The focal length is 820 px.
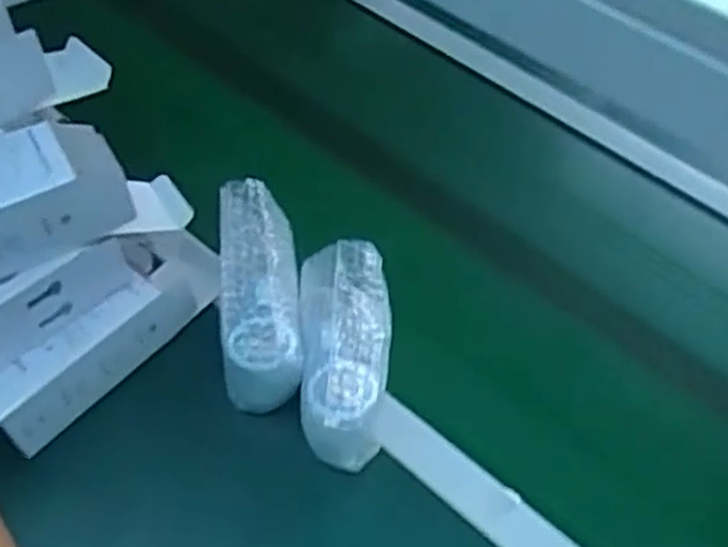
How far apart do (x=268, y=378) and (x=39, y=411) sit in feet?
0.609

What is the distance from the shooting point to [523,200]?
85.1cm

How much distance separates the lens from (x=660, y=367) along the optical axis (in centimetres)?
75.1

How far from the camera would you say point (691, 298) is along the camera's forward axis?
2.550ft

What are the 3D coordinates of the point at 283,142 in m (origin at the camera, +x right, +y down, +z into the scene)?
(-0.092, -0.150, 0.947)

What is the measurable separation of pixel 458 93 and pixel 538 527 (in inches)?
20.26

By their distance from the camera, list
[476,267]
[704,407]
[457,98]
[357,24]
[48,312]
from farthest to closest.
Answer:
[357,24] > [457,98] > [476,267] > [704,407] > [48,312]

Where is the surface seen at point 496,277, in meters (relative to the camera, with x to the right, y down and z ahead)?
(0.135, 0.004, 0.826)

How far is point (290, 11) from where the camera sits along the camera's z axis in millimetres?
1101

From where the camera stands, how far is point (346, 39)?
106.4 cm

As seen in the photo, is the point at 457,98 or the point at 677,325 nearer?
the point at 677,325

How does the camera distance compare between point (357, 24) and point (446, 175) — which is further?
point (357, 24)

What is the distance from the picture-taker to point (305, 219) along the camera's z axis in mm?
911

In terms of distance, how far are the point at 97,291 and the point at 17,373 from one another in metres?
0.089

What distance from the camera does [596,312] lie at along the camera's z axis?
0.772 meters

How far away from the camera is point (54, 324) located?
0.670m

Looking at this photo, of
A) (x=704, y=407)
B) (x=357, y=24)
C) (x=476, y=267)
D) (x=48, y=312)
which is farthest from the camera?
(x=357, y=24)

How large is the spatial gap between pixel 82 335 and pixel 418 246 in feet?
1.148

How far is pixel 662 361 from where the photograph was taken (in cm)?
75.0

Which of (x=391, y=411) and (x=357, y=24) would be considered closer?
(x=391, y=411)

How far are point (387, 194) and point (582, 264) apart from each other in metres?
0.231

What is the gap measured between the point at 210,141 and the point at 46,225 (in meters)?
0.361

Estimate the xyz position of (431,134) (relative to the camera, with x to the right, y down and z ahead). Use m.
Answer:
(0.077, -0.157, 0.927)
